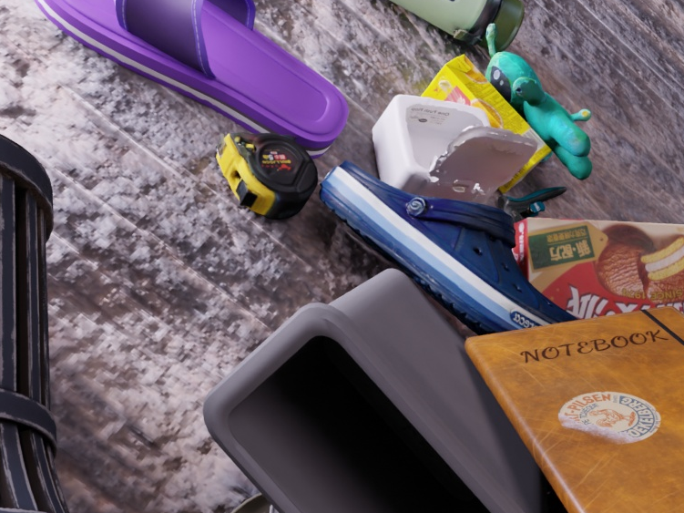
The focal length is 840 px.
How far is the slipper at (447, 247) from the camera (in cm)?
67.0
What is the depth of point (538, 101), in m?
0.842
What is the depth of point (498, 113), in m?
0.829
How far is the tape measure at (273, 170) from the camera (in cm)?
67.8
